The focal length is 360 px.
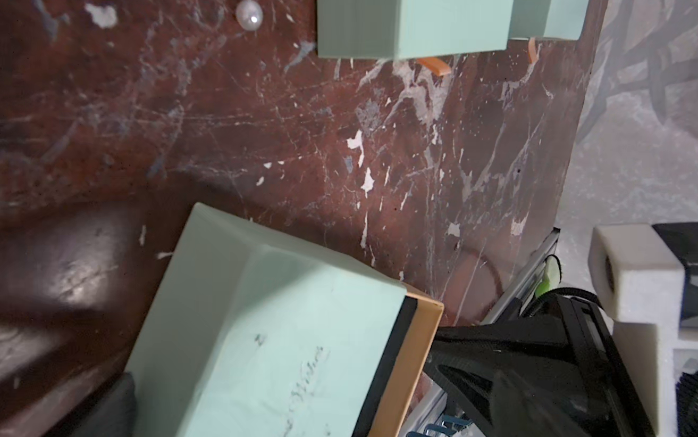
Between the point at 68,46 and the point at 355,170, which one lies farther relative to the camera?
the point at 355,170

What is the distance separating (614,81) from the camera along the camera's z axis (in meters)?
0.565

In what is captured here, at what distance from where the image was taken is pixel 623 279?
154 mm

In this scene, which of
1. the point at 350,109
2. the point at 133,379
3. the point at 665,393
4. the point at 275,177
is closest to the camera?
the point at 133,379

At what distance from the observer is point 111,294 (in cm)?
9.6

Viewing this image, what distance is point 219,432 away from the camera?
0.095 m

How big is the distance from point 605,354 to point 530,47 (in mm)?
220

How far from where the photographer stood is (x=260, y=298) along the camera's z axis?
93mm

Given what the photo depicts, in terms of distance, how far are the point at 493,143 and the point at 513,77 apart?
2.05 inches

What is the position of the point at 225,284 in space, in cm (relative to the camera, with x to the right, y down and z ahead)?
(-3.2, 1.6, 9.0)

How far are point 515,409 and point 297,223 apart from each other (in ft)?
0.299

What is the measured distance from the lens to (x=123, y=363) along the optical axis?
0.346 feet

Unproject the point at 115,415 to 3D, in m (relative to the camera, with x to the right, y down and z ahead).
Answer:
(-0.056, 0.044, 0.084)

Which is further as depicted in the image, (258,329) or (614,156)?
(614,156)

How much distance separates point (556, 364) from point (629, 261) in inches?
2.85

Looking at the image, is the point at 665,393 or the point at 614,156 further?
the point at 614,156

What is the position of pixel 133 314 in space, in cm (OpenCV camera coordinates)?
(-6.5, 2.7, 10.3)

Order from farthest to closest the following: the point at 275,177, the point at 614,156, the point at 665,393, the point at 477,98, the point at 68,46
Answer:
the point at 614,156 → the point at 477,98 → the point at 665,393 → the point at 275,177 → the point at 68,46

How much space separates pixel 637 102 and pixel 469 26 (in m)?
0.568

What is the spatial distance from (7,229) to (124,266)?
0.029 meters

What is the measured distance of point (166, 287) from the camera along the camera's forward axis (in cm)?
10.5

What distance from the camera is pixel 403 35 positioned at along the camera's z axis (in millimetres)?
107

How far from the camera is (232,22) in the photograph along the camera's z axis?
0.327 ft
